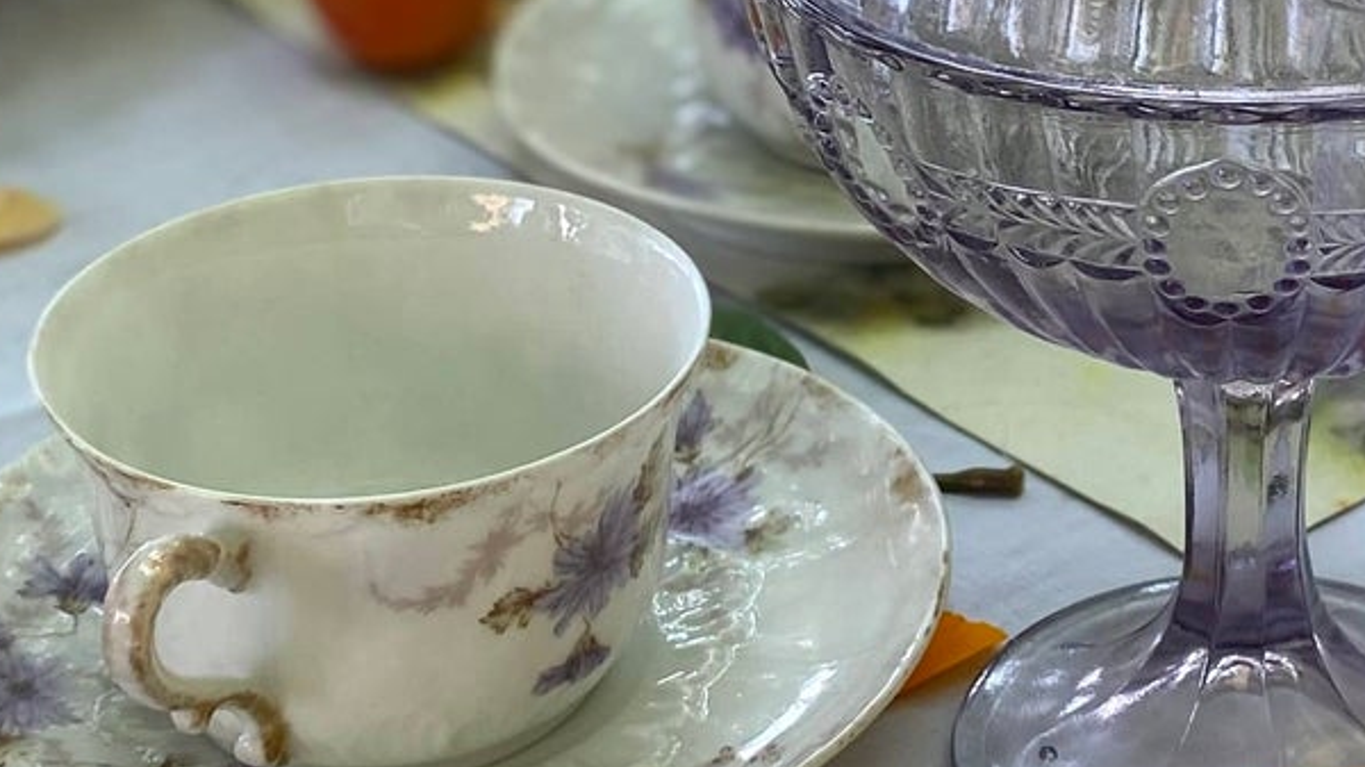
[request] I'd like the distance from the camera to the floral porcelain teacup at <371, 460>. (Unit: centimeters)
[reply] 69.7 centimeters
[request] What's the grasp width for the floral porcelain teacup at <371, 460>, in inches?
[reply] 3.4 inches
